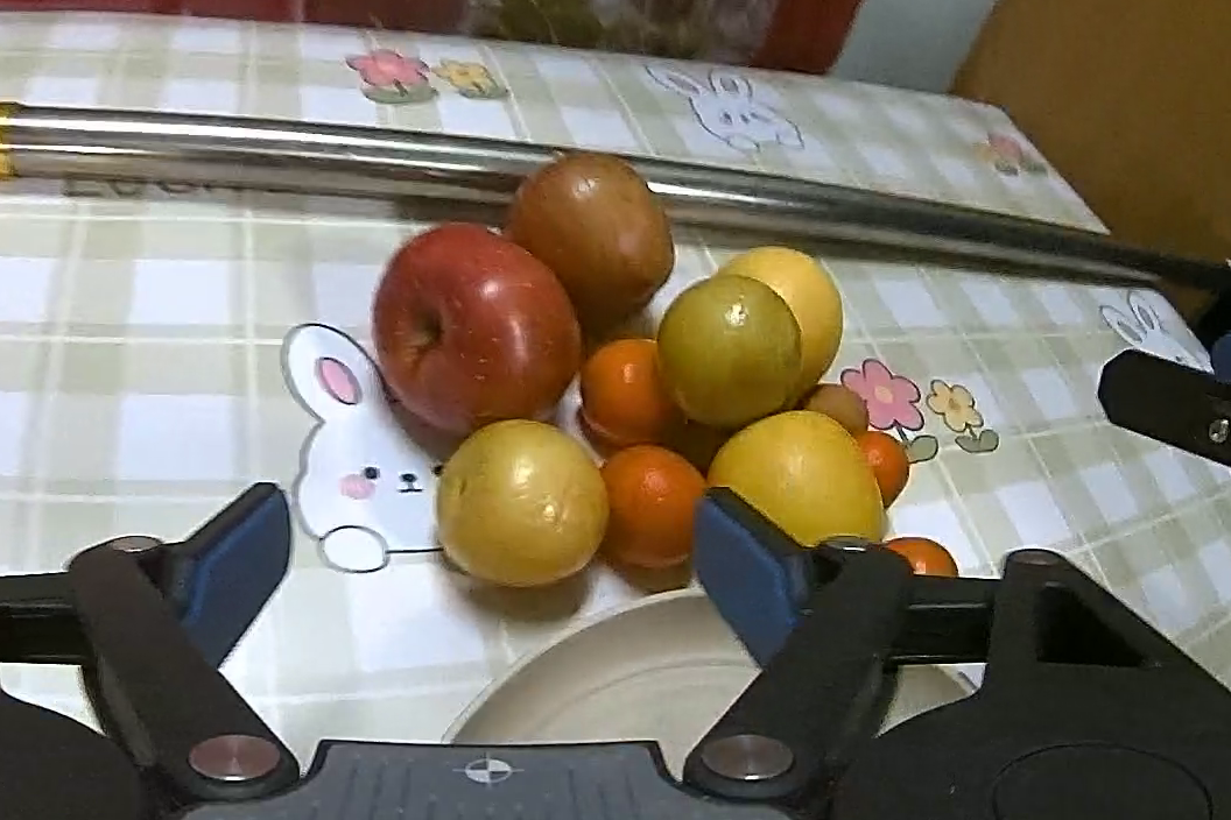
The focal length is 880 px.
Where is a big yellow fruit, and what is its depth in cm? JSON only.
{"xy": [800, 467], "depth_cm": 23.8}
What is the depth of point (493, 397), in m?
0.25
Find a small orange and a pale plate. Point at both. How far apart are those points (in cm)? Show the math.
Small orange: pixel (652, 483), depth: about 24.4 cm
Pale plate: pixel (658, 667), depth: about 22.3 cm
Gap in the image plane: about 4.9 cm
Depth gap = 24.4 - 22.3 = 2.1 cm
Distance = sqrt(gap in the image plane^2 + depth gap^2) = sqrt(4.9^2 + 2.1^2) = 5.3 cm
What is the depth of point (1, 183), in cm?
30.7
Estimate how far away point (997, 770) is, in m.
0.05
